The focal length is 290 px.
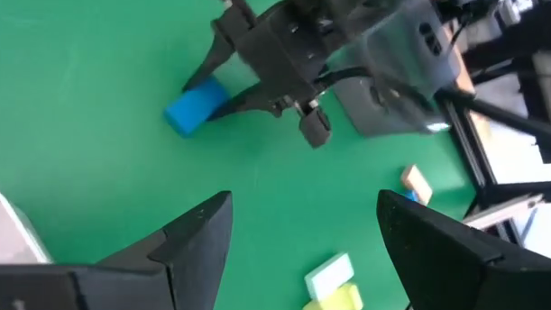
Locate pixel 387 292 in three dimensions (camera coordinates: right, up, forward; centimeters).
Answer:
(15.8, -19.4, 40.7)

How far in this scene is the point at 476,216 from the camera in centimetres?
52.5

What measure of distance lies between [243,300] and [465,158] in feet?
1.645

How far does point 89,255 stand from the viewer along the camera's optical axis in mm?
234

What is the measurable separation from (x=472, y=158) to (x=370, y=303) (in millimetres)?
368

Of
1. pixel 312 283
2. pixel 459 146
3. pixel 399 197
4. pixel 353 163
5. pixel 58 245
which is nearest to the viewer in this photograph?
pixel 399 197

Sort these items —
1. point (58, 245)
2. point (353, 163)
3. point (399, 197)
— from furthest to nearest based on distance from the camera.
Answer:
1. point (353, 163)
2. point (58, 245)
3. point (399, 197)

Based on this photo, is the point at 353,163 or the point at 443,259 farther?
the point at 353,163

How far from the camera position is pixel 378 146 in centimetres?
44.0

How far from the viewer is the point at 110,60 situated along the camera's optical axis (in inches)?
10.31

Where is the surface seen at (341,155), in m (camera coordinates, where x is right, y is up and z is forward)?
(0.089, -0.001, 0.396)

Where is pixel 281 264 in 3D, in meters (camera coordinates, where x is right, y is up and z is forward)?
(0.007, -0.122, 0.326)

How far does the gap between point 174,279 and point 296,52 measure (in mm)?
175

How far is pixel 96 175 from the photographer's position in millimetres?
244

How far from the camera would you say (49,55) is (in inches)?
9.37

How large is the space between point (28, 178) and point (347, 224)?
1.104ft

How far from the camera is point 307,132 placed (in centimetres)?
25.8

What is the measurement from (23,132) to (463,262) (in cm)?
28.7

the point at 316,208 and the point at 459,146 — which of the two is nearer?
the point at 316,208

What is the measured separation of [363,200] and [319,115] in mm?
203

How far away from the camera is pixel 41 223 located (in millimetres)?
221

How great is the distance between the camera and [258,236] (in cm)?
31.5

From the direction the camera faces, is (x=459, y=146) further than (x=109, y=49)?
Yes
